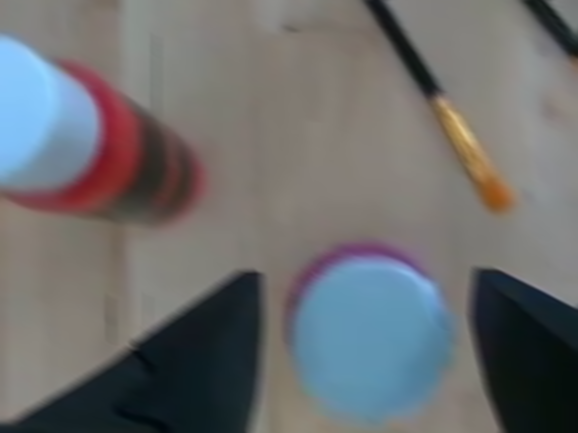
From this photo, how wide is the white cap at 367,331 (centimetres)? ~2.7 cm
